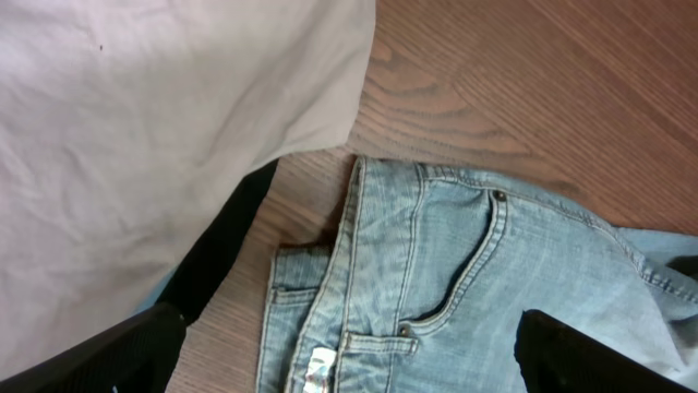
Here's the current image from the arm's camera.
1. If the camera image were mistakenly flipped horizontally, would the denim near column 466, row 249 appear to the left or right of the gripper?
Left.
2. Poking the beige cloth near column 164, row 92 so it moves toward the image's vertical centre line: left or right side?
Left.
